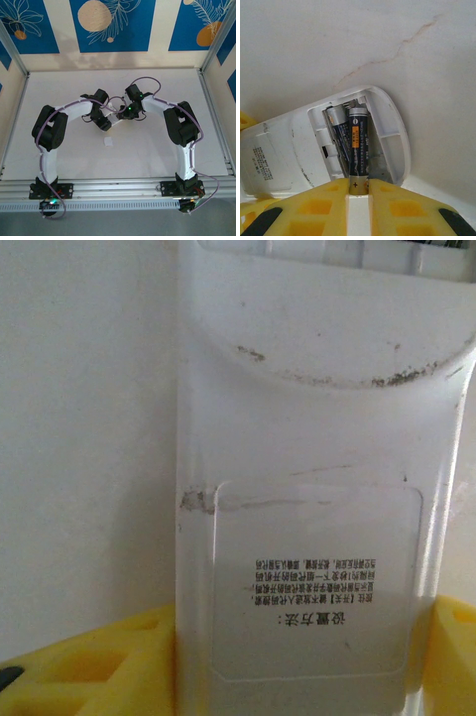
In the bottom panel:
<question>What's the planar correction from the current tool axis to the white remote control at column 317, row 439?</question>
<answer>right by 0.2 centimeters, up by 4.8 centimeters</answer>
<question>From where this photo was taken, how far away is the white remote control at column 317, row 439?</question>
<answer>around 7.0 centimeters</answer>
